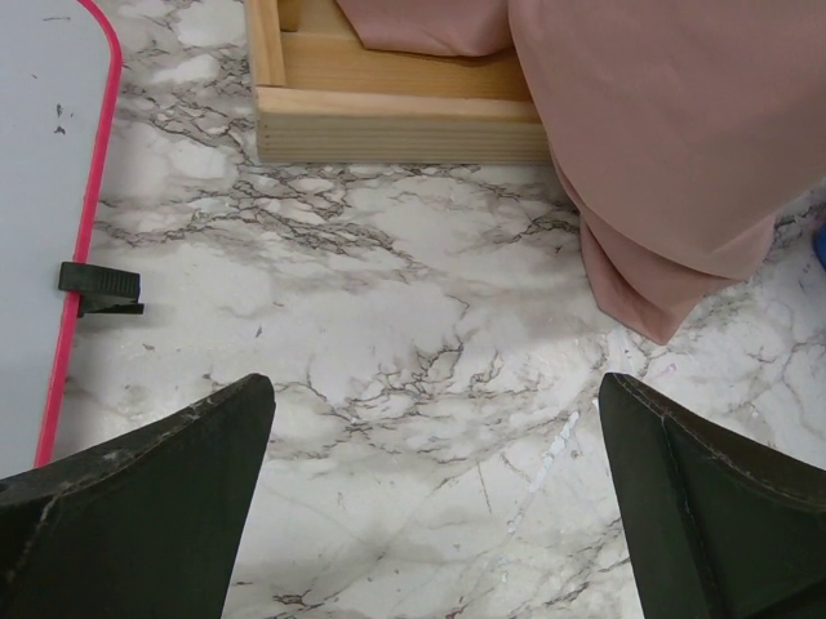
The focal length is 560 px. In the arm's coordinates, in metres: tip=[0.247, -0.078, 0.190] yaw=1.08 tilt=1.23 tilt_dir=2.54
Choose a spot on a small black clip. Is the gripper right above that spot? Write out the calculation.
Small black clip: at (109, 286)
Spot straight below the gripper: (345, 454)
Gap right in the picture ≈ -0.119 m
Gap up in the picture ≈ 0.065 m
Picture right, in the arm's axes = (cos(yaw), sin(yaw)) = (cos(1.08), sin(1.08)) = (0.471, 0.882)
Picture up, in the arm's axes = (-sin(yaw), cos(yaw)) = (-0.882, 0.471)
Move = gap right × picture right + gap up × picture up = -0.119 × (0.471, 0.882) + 0.065 × (-0.882, 0.471) = (-0.113, -0.074) m
New position = tip + move = (0.247, -0.078) + (-0.113, -0.074) = (0.134, -0.152) m
Distance to move = √((-0.113)² + (-0.074)²) = 0.135 m
Lined up (within 0.02 m)? 0.135 ≥ 0.02, so no
